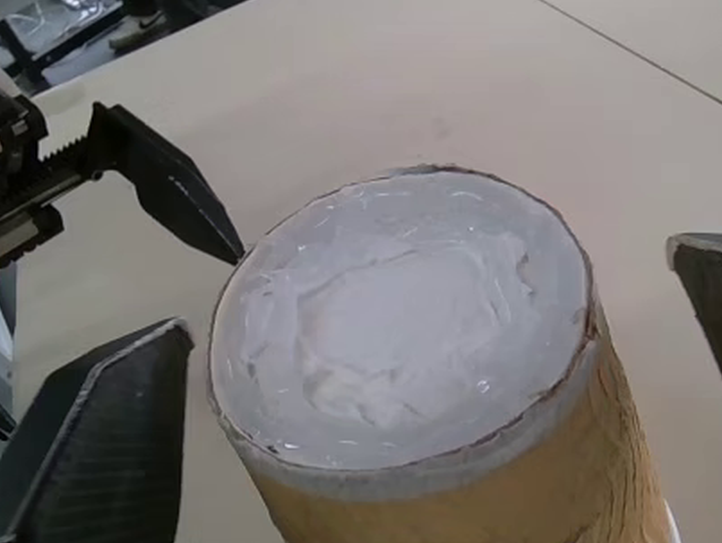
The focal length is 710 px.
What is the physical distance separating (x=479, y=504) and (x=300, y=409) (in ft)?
0.079

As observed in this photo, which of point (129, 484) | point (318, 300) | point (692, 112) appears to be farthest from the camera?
point (692, 112)

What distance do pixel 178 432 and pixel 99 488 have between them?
0.024 m

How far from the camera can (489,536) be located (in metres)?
0.086

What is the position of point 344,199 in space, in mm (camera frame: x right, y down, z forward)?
(-2, -11, 110)

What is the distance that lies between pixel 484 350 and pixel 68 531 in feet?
0.161

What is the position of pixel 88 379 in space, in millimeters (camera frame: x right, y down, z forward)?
(-30, 12, 78)

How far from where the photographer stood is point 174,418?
0.094m

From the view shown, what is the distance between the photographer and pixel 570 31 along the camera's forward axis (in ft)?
1.438

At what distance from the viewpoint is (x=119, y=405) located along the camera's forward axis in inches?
3.15

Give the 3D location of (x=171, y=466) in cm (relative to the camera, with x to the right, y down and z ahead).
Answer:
(-2.4, 2.5, 8.9)

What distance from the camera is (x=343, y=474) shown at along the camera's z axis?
0.264 ft

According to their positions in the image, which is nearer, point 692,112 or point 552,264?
point 552,264

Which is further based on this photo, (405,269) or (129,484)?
(405,269)

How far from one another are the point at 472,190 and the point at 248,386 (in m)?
0.043

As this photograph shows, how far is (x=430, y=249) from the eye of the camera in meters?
0.100

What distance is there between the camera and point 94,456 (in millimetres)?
71

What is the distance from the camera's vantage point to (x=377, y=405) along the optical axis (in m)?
0.085

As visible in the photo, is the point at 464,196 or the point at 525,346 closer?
the point at 525,346

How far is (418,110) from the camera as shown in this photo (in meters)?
0.415

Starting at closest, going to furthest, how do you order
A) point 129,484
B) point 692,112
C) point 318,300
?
point 129,484 → point 318,300 → point 692,112

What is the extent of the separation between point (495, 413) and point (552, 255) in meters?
0.025

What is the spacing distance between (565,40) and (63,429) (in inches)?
16.76
